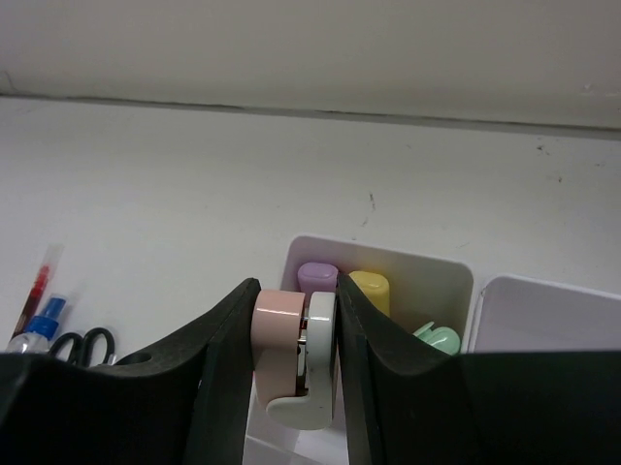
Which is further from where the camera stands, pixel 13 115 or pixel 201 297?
pixel 13 115

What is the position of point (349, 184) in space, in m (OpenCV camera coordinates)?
(0.039, -0.053, 0.402)

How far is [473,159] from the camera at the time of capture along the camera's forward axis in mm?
390

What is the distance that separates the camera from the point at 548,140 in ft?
1.266

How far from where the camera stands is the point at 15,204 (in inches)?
19.61

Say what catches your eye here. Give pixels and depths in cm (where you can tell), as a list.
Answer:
- yellow stick (369,287)
- white organizer (427,281): 19.0 cm
- purple stick (317,276): 20.5 cm

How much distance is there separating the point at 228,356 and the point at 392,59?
40.9 cm

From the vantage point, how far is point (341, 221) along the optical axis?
0.376 metres

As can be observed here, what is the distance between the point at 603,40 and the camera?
336 millimetres

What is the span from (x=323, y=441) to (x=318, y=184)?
0.247m

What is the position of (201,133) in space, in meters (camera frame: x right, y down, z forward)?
(-0.148, -0.136, 0.511)

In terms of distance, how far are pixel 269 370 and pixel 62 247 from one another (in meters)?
0.409

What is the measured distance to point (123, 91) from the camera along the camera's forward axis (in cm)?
61.9

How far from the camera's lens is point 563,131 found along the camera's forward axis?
0.394 m

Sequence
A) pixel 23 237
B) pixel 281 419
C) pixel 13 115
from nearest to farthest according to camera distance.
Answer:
pixel 281 419
pixel 23 237
pixel 13 115

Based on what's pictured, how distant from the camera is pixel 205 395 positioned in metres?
0.073

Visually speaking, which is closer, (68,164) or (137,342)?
(137,342)

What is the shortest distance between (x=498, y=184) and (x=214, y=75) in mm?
390
